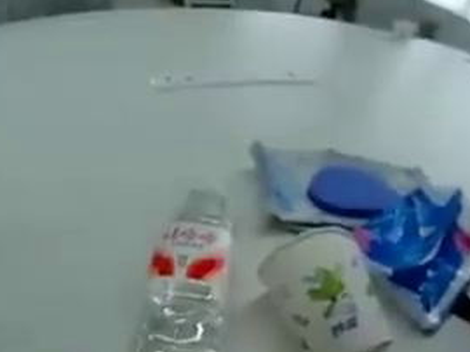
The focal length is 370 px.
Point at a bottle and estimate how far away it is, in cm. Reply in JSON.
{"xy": [178, 347], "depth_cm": 18.7}
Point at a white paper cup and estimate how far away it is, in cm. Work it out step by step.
Location: (317, 279)
Edge pixels: (282, 321), (370, 275)
Apparent size = sqrt((370 - 282)^2 + (321 - 275)^2) = 99 px
Real size: about 6.3 cm
Distance from the camera = focal length * real size / apparent size = 370 * 6.3 / 99 = 23.5 cm
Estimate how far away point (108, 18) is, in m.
0.79
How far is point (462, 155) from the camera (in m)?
0.55
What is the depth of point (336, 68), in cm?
74.3
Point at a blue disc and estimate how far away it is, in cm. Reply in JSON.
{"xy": [343, 190], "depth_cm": 37.4}
